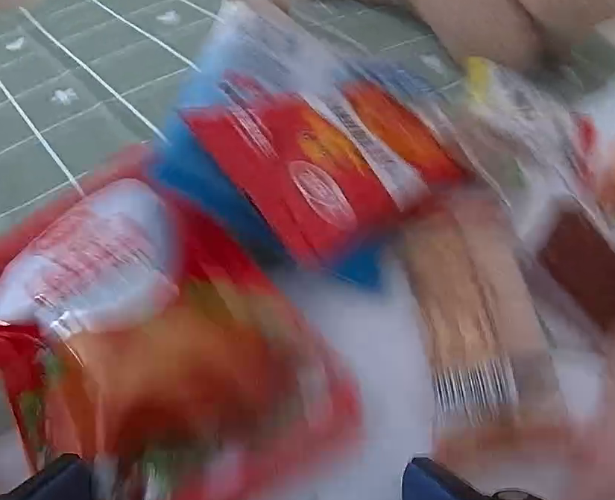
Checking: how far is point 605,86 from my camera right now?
332mm
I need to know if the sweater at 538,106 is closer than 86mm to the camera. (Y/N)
I don't see any sweater in this image.
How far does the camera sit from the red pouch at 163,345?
148mm
